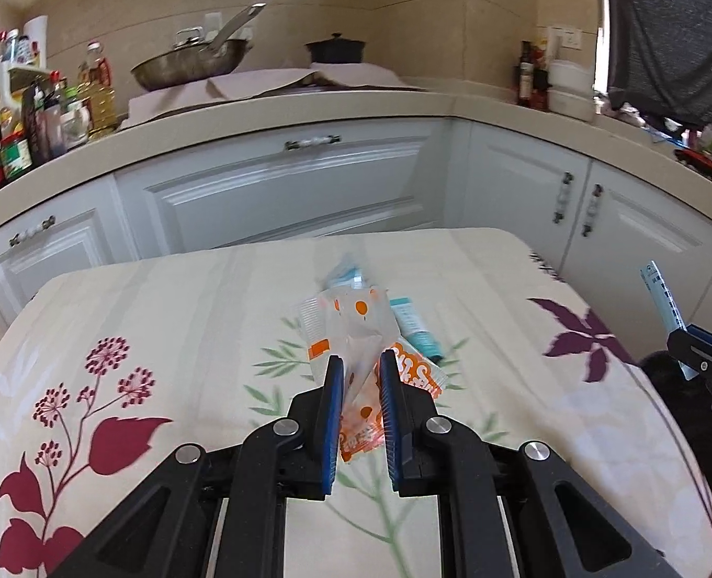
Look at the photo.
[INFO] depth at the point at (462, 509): 1.9 inches.
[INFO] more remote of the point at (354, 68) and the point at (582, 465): The point at (354, 68).
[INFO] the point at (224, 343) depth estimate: 10.4 inches.
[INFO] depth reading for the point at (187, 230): 22.1 inches.
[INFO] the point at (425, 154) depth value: 30.4 inches.
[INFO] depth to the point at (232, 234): 24.3 inches.
